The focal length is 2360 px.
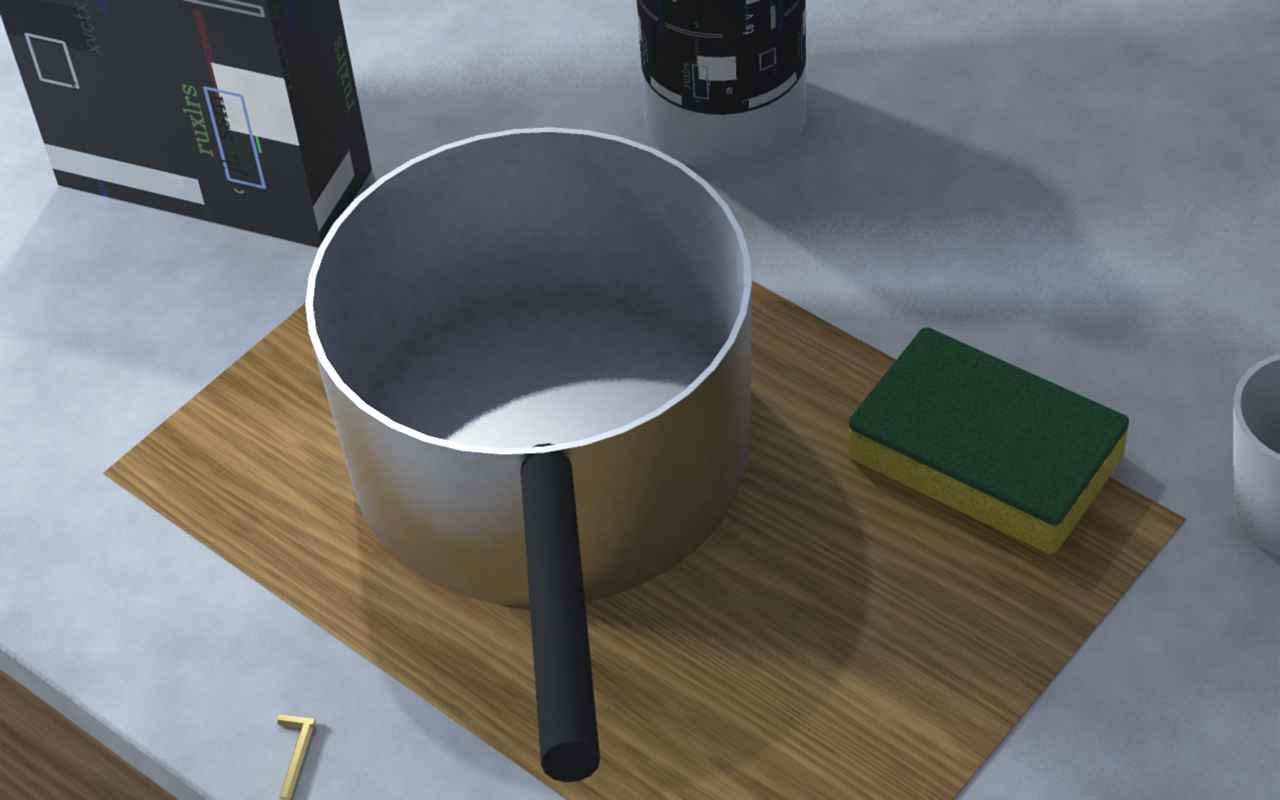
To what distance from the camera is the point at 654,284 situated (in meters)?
1.173

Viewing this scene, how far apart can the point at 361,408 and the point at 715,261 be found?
198mm

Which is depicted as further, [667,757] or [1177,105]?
[1177,105]

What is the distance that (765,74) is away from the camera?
1217 mm

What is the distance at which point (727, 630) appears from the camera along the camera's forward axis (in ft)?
3.500

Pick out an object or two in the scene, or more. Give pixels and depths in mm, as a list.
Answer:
- sponge (988, 439): 1094 mm

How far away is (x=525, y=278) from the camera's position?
1191 mm

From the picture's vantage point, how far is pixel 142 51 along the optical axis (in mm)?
1172

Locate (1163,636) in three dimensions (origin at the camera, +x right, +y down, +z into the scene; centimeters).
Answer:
(23.4, 10.6, 105.3)

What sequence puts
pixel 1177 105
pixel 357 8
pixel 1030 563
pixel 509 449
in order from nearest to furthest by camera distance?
pixel 509 449 < pixel 1030 563 < pixel 1177 105 < pixel 357 8

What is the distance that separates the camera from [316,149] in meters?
1.203

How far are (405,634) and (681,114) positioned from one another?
331 millimetres

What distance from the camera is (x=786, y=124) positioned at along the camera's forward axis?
125.5 cm

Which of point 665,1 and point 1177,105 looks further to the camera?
point 1177,105

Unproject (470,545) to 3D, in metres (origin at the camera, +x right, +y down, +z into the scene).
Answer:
(-0.076, 0.065, 1.051)

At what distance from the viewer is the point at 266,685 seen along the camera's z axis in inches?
41.84

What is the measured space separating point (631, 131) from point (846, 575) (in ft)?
1.049

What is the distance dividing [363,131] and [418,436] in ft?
0.991
